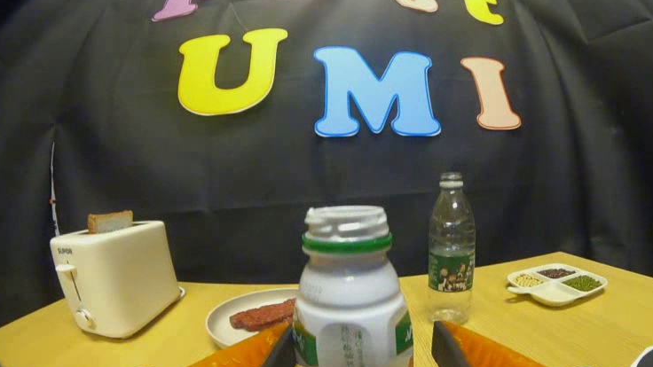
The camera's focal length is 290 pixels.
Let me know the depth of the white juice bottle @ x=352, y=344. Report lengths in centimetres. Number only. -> 9.4
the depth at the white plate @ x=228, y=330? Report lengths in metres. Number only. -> 0.317
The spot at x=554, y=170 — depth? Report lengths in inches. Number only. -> 27.5
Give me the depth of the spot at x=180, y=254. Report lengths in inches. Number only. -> 26.1
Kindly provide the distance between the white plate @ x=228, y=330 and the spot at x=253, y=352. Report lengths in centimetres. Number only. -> 26.8
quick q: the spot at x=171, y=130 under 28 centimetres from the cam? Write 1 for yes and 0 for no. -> 0
